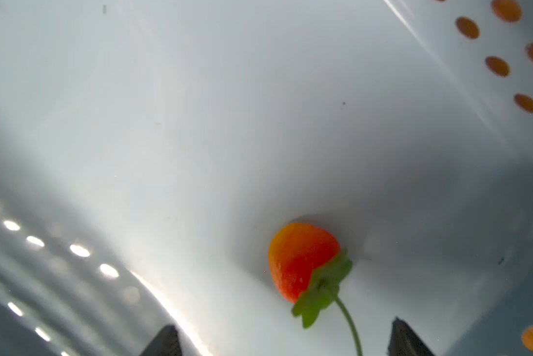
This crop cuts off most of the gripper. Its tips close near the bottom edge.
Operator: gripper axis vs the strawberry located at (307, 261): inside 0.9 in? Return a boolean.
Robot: True
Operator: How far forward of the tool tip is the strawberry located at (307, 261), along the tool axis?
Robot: 1.1 in.
